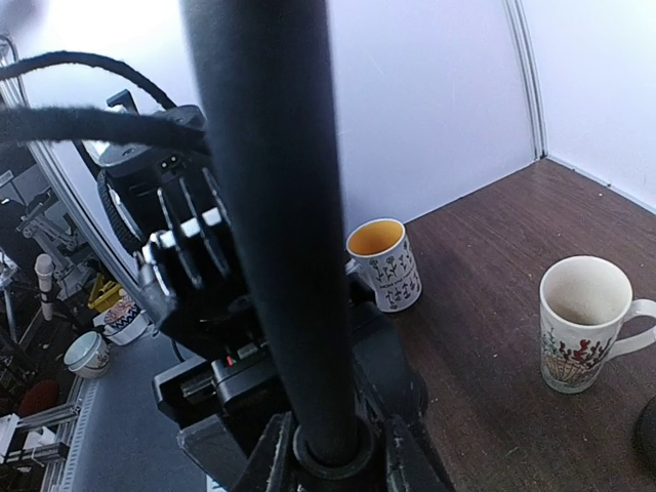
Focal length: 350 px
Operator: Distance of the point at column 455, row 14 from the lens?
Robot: 0.576 m.
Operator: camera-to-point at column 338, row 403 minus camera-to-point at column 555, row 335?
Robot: -0.211 m.
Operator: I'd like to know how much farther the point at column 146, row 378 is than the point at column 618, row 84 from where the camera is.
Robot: 0.157 m.
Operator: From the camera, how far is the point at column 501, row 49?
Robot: 0.625 m.
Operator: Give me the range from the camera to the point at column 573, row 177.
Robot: 0.607 m.
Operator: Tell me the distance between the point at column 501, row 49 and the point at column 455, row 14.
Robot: 0.138 m.
